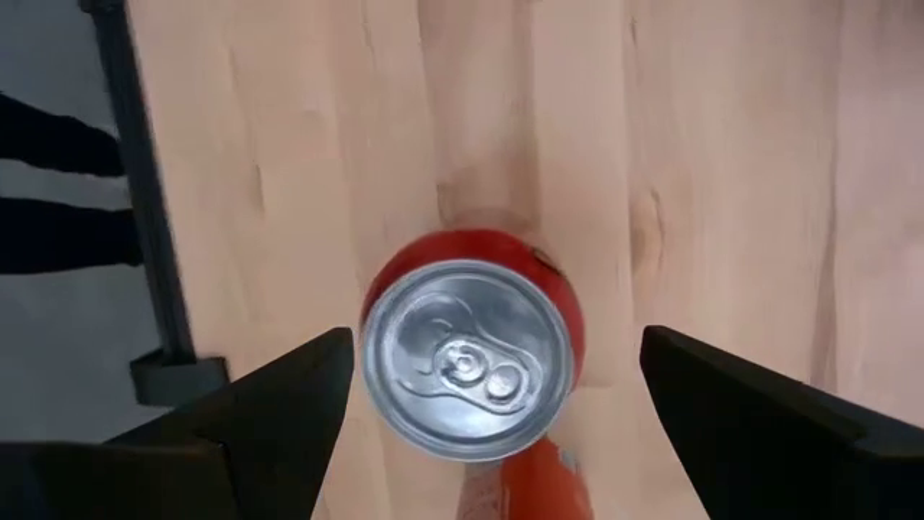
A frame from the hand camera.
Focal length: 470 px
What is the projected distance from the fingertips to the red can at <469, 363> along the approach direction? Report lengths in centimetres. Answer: Roughly 0.5cm.
